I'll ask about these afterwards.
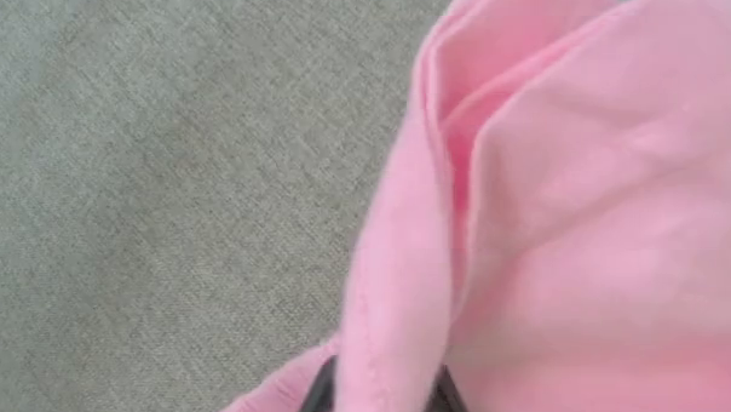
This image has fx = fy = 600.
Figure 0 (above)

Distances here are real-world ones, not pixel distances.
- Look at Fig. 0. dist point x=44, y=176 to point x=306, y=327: 4.2 inches
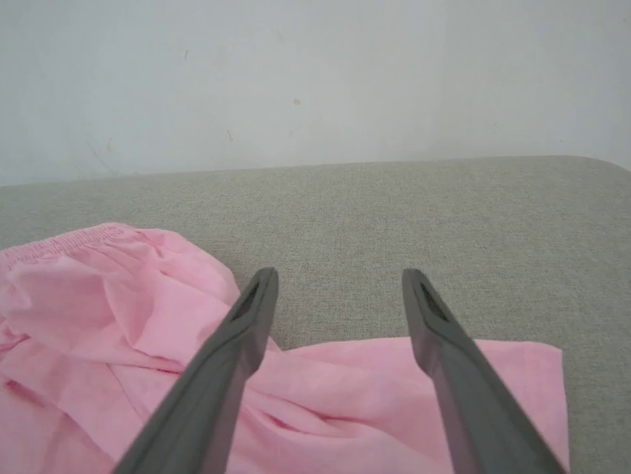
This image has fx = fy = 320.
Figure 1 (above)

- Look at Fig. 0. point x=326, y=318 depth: 6.2 inches
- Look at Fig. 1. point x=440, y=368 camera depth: 2.9 inches
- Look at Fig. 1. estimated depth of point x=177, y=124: 22.2 inches
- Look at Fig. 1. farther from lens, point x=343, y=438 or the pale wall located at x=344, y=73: The pale wall located at x=344, y=73
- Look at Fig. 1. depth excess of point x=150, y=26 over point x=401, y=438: 12.3 inches
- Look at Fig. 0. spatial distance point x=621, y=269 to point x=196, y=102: 5.1 inches
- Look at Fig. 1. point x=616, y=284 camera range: 8.5 inches
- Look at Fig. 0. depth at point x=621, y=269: 4.8 inches
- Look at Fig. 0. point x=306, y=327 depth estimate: 6.2 inches
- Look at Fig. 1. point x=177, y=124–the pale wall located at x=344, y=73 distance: 11.6 inches
